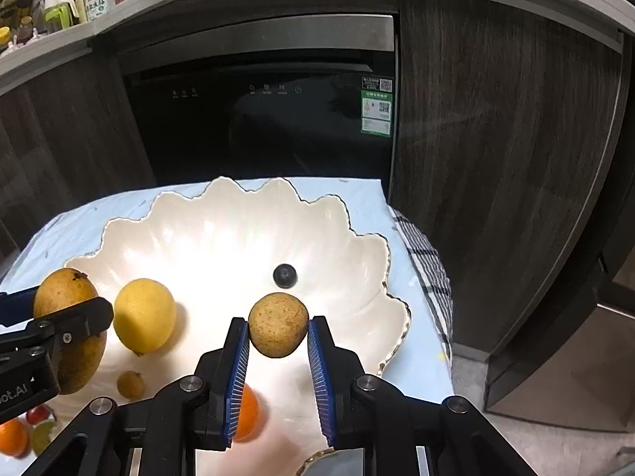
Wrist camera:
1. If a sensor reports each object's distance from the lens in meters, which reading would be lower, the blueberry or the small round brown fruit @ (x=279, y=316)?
the small round brown fruit
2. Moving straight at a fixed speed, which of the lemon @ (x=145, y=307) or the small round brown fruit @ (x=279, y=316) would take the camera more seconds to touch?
the lemon
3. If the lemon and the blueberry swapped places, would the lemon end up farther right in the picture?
yes
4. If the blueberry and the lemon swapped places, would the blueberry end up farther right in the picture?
no
